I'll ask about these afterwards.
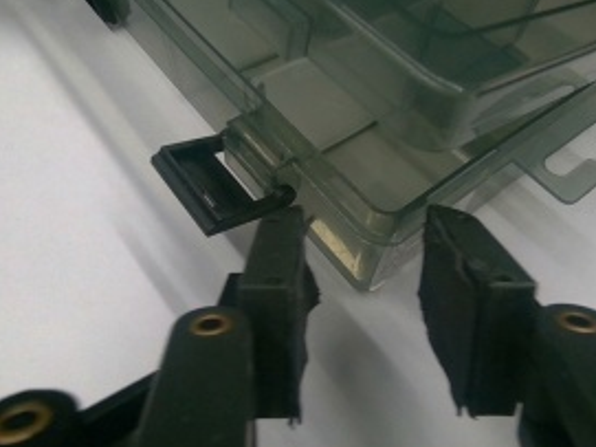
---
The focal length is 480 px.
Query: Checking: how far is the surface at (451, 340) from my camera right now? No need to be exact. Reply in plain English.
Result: From the lens, the surface at (451, 340) is about 8 cm away.
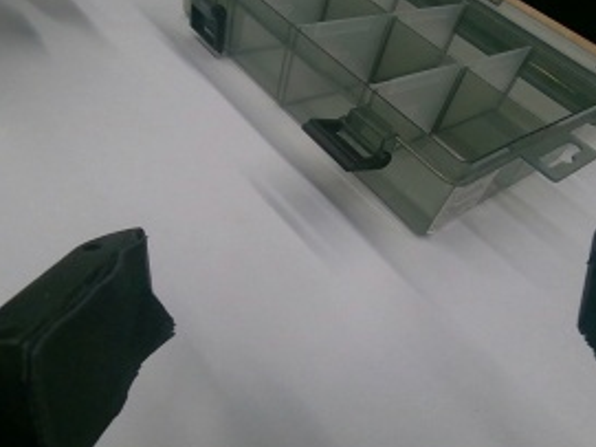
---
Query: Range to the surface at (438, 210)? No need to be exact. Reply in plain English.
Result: The camera's distance to the surface at (438, 210) comes out to 18 cm.
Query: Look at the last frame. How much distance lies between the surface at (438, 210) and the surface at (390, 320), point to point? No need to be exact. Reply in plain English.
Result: Between the surface at (438, 210) and the surface at (390, 320), the distance is 5 cm.
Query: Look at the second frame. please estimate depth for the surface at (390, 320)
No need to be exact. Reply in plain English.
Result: The distance from the camera to the surface at (390, 320) is 16 cm.
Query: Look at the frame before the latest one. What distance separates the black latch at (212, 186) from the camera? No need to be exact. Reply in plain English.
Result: The z-distance from the camera to the black latch at (212, 186) is 12 cm.
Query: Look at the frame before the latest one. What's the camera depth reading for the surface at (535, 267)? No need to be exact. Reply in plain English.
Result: The surface at (535, 267) has a depth from the camera of 14 cm.
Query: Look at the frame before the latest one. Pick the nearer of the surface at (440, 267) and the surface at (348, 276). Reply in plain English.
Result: From the camera's viewpoint, the closer of the surface at (440, 267) and the surface at (348, 276) is the surface at (440, 267).
